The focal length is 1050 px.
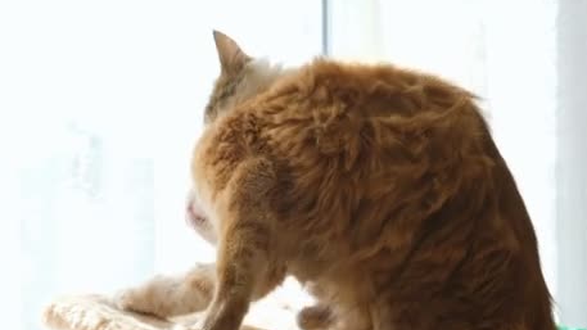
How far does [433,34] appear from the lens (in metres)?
1.75

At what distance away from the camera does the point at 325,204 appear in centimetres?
111

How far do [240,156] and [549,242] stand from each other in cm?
77

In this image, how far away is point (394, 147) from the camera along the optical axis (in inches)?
44.7

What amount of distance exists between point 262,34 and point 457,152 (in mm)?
696

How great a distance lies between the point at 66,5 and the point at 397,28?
56 cm

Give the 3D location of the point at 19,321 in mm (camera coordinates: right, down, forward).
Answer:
(-396, 227, 1511)

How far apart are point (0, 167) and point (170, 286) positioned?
0.37 metres

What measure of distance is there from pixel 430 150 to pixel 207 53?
616mm

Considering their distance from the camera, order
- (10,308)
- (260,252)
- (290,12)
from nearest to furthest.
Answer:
(260,252) → (10,308) → (290,12)

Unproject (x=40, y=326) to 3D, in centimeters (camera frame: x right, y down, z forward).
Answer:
(-37, 23, 151)

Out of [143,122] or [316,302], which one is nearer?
[316,302]

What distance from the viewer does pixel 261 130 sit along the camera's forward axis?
1.16 metres

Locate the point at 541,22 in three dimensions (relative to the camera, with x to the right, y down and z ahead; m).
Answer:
(0.40, -0.23, 1.72)

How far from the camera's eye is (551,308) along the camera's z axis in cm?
119

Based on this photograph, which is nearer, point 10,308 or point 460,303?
point 460,303

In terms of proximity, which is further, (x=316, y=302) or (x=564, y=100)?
(x=564, y=100)

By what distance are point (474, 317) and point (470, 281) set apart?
4 cm

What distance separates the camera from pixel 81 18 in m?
1.56

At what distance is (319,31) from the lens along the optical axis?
188 centimetres

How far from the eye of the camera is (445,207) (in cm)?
113

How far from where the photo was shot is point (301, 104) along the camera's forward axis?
117 centimetres

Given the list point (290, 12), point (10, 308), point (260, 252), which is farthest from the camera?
point (290, 12)
